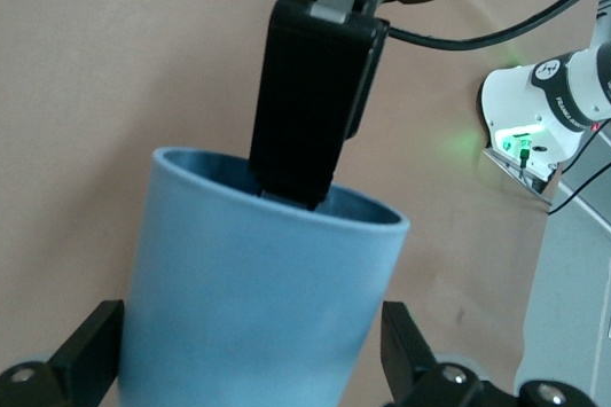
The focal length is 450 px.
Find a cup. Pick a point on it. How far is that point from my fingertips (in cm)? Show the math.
Where the fingertips would meet: pixel (254, 328), depth ~ 16.4 cm
Cup: pixel (257, 294), depth ~ 11.7 cm
Forward = object depth - fingertip depth = 11.7 - 16.4 = -4.7 cm
Right of the fingertips ~ 0.4 cm
Down from the fingertips ~ -2.7 cm
Total distance = sqrt(forward**2 + right**2 + down**2) = sqrt((-4.7)**2 + 0.4**2 + (-2.7)**2) = 5.4 cm
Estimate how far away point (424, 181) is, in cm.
68.5
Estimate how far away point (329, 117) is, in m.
0.166
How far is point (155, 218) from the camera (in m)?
0.127
